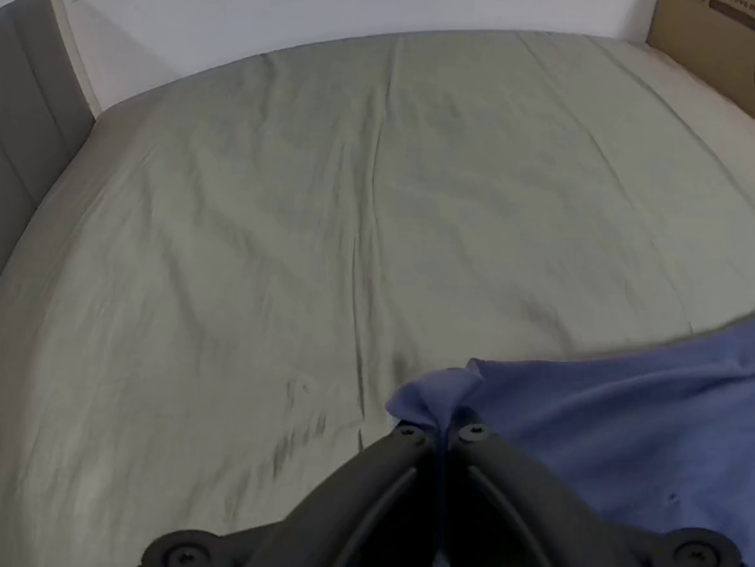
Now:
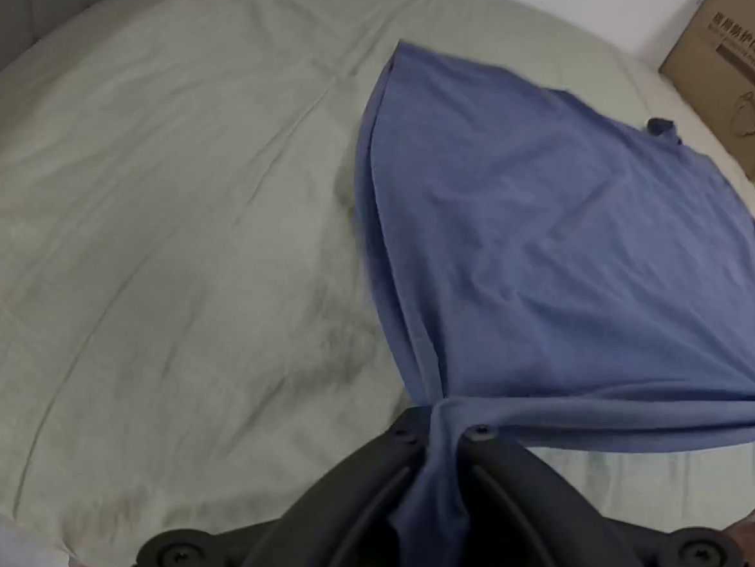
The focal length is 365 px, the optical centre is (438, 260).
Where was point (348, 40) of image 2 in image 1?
[323, 292]
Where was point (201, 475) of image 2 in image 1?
out of view
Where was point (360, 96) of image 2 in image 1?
hidden
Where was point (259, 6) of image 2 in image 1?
[173, 248]
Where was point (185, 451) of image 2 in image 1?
out of view
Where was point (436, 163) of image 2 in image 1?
hidden
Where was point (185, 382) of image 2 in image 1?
out of view
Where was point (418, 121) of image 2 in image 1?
hidden
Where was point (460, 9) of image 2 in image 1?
[430, 96]
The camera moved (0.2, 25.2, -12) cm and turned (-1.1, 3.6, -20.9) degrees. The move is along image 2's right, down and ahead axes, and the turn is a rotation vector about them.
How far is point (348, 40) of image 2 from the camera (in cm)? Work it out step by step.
Same point in image 1: (323, 292)
Lens distortion: too large to triangulate
Depth by eye ≈ 38.6 cm
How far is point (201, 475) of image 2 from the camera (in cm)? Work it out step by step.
Same point in image 1: out of view, so can't triangulate
Depth by eye ≈ 12.1 cm
